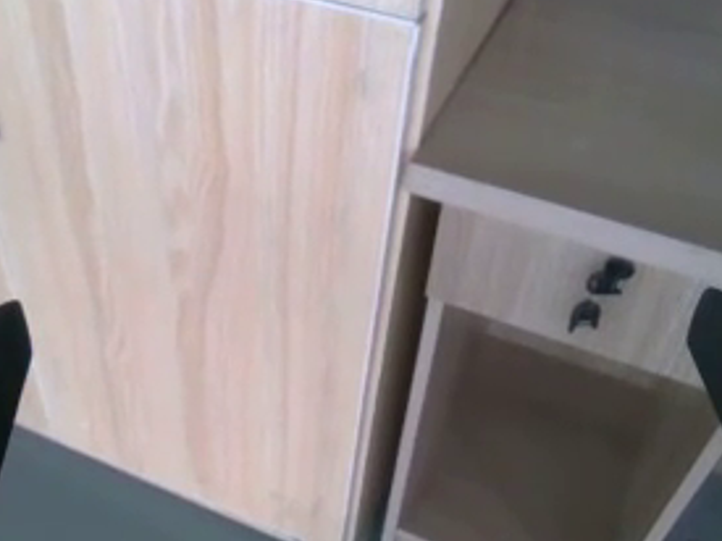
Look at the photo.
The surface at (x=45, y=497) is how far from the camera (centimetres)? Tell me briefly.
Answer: Depth: 116.7 centimeters.
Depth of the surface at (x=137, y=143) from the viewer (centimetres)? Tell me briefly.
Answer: Around 76.2 centimeters.
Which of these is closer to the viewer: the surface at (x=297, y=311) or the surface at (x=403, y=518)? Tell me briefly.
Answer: Pretty sure it's the surface at (x=297, y=311).
